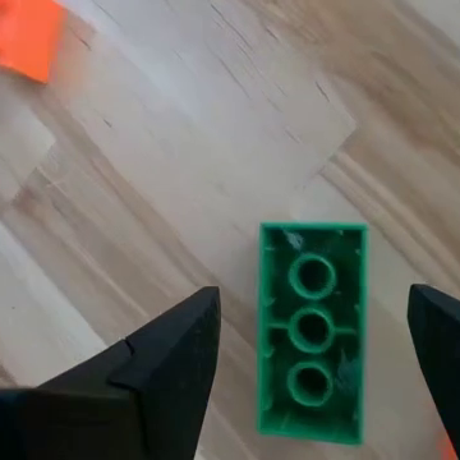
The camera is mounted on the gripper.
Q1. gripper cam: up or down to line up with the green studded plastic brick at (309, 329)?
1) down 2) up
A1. 1) down

